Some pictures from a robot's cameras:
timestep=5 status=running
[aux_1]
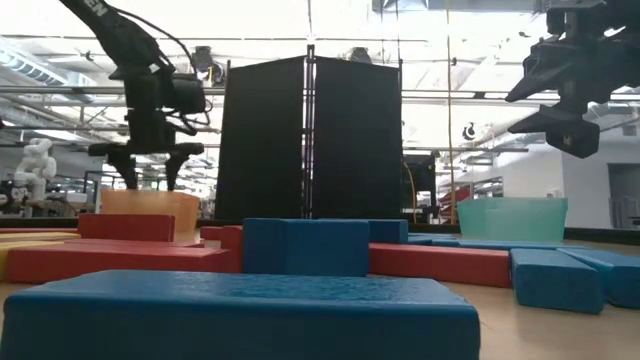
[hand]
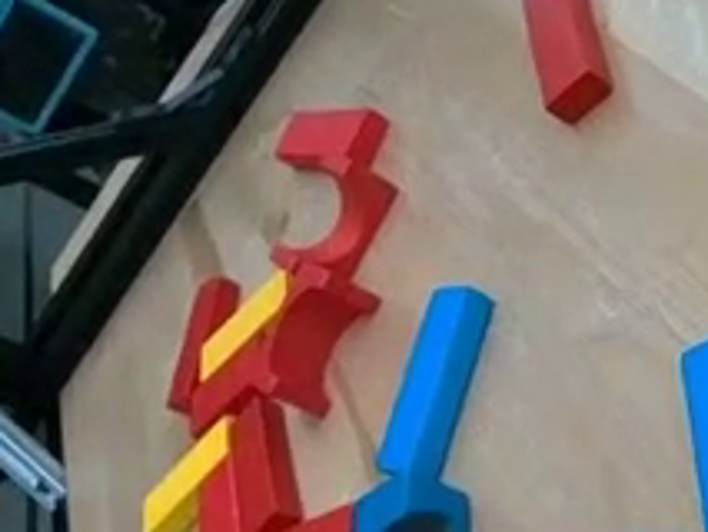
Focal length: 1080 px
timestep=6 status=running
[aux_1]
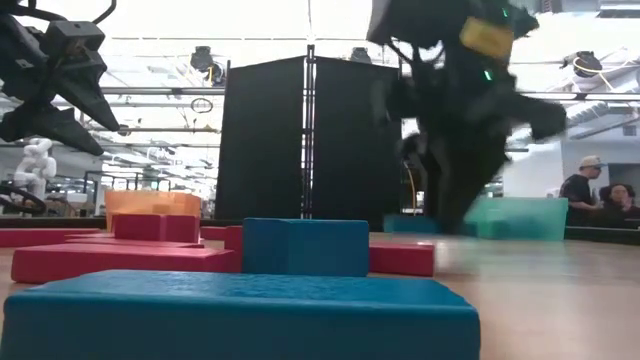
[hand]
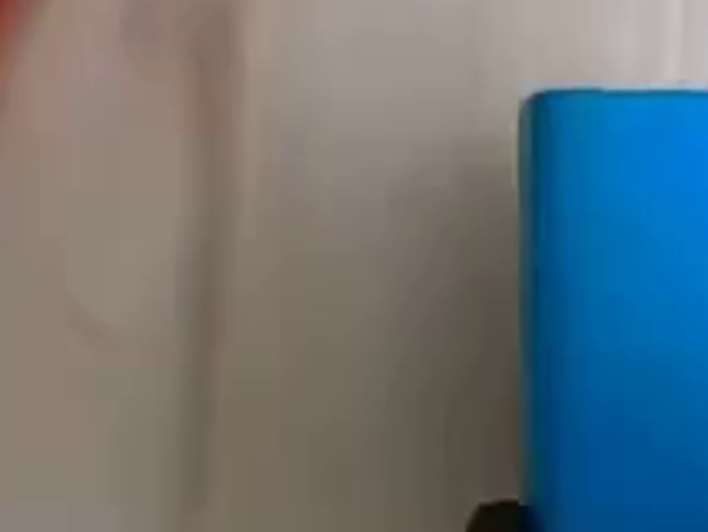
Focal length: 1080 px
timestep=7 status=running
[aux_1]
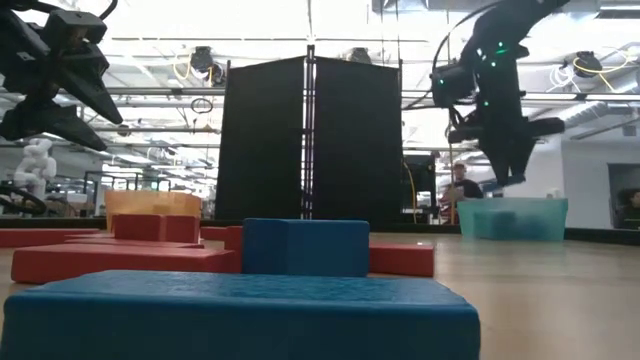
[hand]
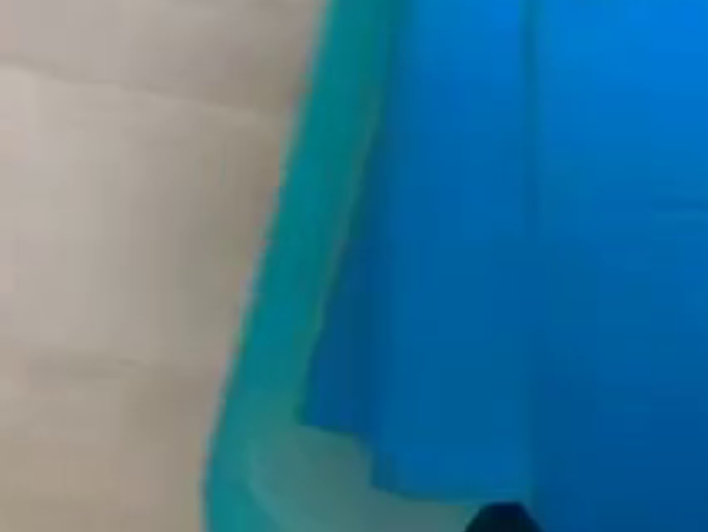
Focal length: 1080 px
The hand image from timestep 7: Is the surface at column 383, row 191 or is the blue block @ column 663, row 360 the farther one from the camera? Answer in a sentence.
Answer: Comparing the blue block @ column 663, row 360 and the surface at column 383, row 191, the more distant object is the surface at column 383, row 191.
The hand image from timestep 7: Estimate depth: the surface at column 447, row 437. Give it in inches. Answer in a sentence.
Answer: As far as I can tell, the surface at column 447, row 437 is 6.2 in from the camera.
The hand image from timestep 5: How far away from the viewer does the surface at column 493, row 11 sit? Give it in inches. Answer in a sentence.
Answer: The distance from the camera to the surface at column 493, row 11 is 20.7 in.
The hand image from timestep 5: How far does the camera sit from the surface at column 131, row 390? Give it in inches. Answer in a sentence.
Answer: The surface at column 131, row 390 appears at a camera distance of 27.8 in.
